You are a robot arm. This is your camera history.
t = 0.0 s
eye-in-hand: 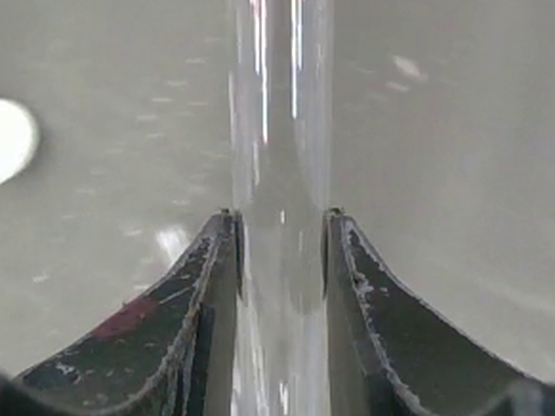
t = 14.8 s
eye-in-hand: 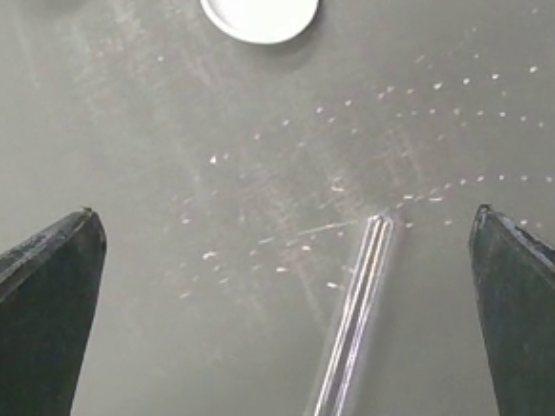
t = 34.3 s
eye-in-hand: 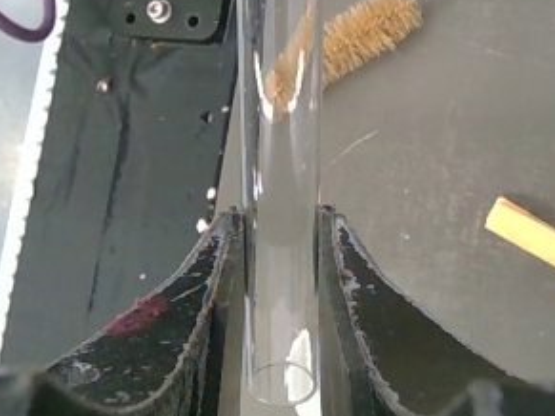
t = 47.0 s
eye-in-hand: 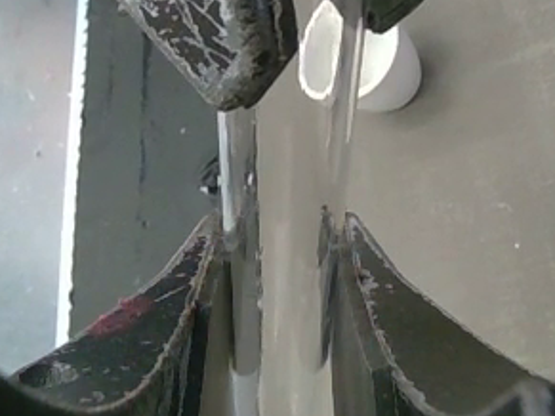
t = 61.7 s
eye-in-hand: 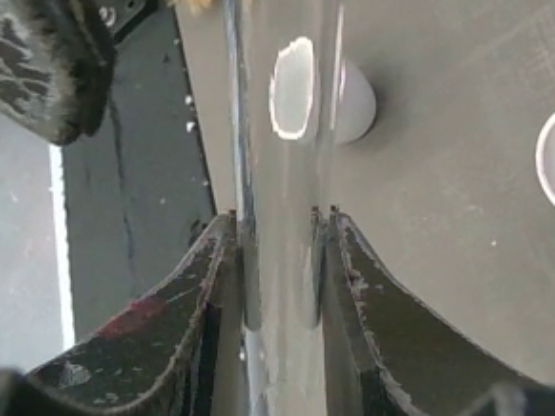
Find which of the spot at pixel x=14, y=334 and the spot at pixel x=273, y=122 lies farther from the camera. the spot at pixel x=14, y=334
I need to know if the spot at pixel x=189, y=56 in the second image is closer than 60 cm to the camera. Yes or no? yes
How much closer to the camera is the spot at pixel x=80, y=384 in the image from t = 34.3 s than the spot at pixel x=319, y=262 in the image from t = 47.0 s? 4.5 cm
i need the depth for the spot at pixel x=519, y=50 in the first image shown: 35.3 cm
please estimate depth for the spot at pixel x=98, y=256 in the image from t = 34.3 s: 41.2 cm
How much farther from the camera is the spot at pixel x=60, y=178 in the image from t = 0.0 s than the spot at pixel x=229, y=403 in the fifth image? 30.0 cm
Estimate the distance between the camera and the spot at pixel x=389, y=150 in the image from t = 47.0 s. 32.1 cm
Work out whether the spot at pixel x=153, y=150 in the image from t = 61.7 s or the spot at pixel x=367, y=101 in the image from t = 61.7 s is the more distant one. the spot at pixel x=153, y=150 in the image from t = 61.7 s
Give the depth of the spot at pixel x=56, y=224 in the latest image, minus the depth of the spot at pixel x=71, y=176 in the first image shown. 7.4 cm
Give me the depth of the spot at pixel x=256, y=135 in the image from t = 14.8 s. 32.8 cm
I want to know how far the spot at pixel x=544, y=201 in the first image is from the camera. 35.2 cm
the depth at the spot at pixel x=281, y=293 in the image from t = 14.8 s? 31.9 cm
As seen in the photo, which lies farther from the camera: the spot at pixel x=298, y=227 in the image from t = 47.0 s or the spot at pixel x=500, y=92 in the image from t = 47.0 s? the spot at pixel x=500, y=92 in the image from t = 47.0 s
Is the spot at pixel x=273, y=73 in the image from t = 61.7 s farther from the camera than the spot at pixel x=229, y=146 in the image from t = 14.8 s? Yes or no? no
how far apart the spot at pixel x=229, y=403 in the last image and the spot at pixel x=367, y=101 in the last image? 23.5 cm
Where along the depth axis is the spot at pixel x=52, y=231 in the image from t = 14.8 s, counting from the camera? 13.3 cm
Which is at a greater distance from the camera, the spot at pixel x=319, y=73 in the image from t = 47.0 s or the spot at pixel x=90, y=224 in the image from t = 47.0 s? the spot at pixel x=90, y=224 in the image from t = 47.0 s
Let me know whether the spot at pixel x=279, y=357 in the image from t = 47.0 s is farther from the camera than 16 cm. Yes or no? no
